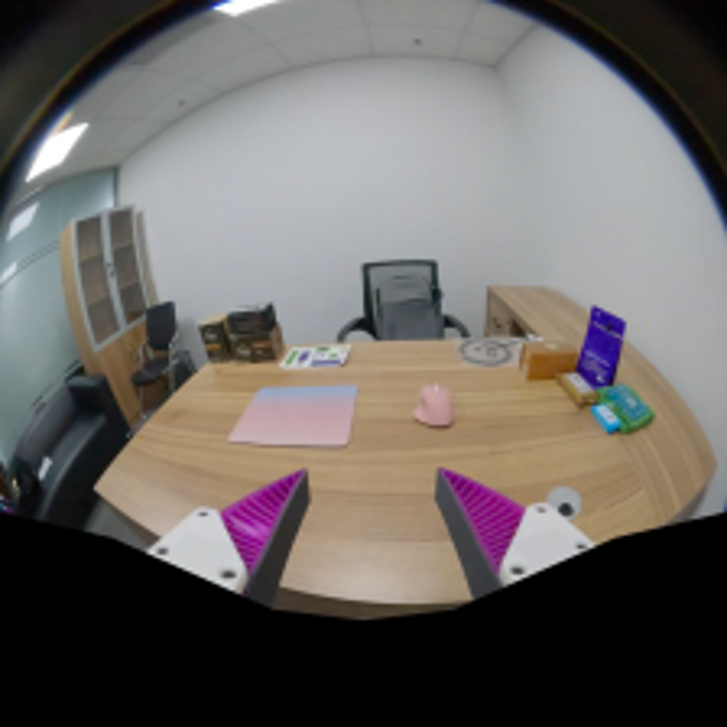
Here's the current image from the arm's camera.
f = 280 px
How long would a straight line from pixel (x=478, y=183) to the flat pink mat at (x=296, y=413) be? My estimate is 183.5 centimeters.
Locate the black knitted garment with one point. I don't see any black knitted garment in this image.
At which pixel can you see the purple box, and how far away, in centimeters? (x=602, y=342), 50.8 centimeters
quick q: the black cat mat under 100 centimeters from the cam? This photo doesn't show any black cat mat.
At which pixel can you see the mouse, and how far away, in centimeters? (x=433, y=407), 52.8 centimeters
